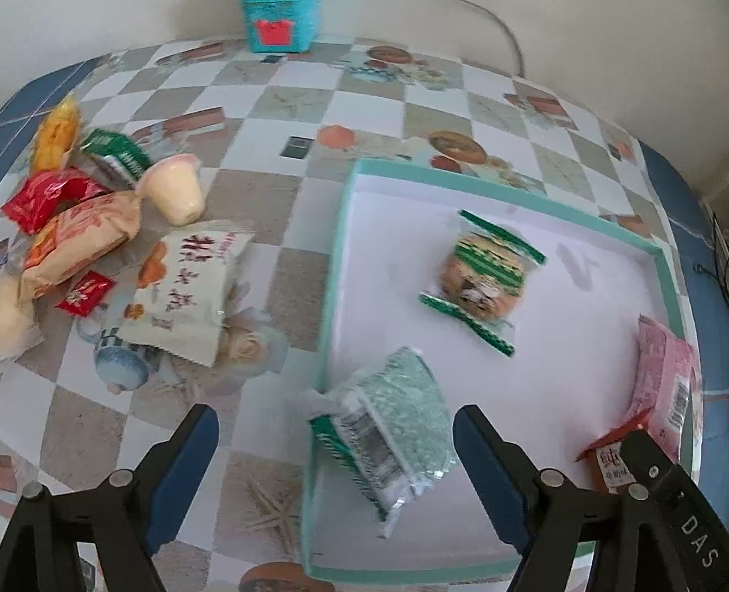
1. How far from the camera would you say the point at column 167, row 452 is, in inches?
~2.8 inches
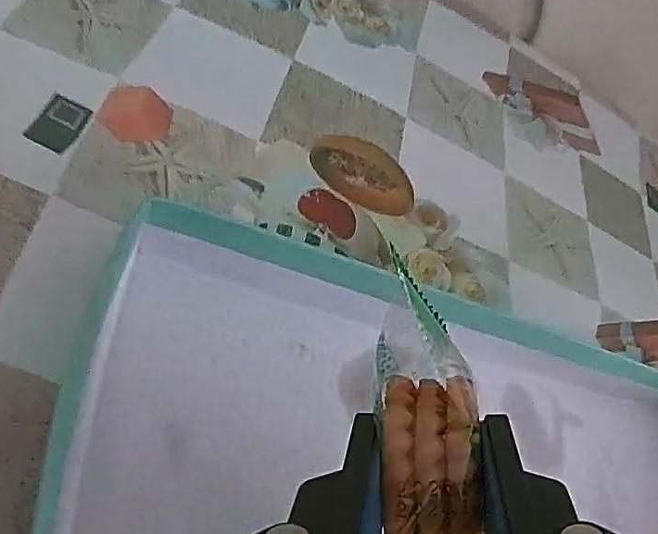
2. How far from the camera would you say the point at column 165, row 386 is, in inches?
~6.8 inches
